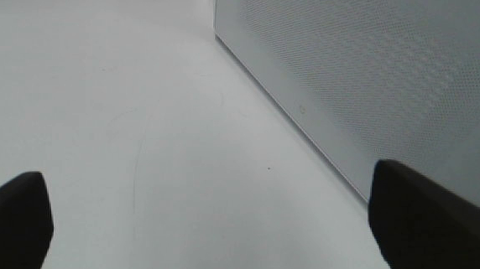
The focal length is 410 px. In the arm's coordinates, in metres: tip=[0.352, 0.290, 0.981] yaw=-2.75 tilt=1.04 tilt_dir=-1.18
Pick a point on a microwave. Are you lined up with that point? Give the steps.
Microwave: at (347, 50)
Where the gripper would land if it went straight down: below the picture
Error right in the picture ≈ 0.117 m
Error up in the picture ≈ 0.199 m
Picture right, in the arm's axes = (cos(yaw), sin(yaw)) = (cos(-2.75), sin(-2.75)) = (-0.924, -0.382)
Picture up, in the arm's axes = (-sin(yaw), cos(yaw)) = (0.382, -0.924)
Move = error right * picture right + error up * picture up = 0.117 * (-0.924, -0.382) + 0.199 * (0.382, -0.924) = (-0.032, -0.229) m
New position = tip + move = (0.352, 0.290) + (-0.032, -0.229) = (0.320, 0.061) m
Distance to move = sqrt((-0.032)^2 + (-0.229)^2) = 0.231 m
Lined up (within 0.02 m)? 0.231 >= 0.02, so no
